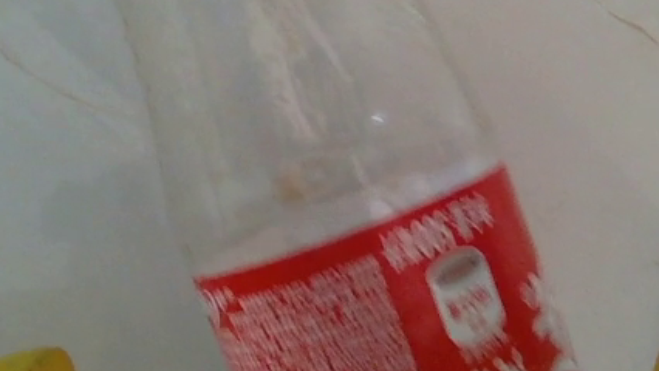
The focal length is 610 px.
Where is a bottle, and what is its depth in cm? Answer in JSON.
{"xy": [347, 221], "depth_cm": 8.8}
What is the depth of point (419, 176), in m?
0.09
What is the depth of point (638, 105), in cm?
17.9
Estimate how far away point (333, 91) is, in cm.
14.8
